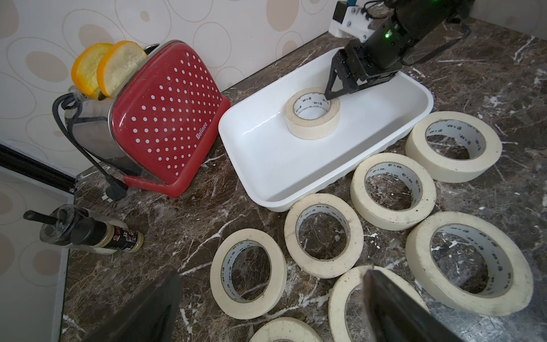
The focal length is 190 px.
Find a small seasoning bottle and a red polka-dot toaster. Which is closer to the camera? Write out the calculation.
Small seasoning bottle: at (94, 233), depth ≈ 30.4 cm
Red polka-dot toaster: at (168, 108), depth ≈ 34.7 cm
Comparison: 30.4 < 34.7
Closer to the camera: small seasoning bottle
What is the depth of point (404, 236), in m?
0.30
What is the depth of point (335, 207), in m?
0.30
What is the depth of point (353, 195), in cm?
32.1
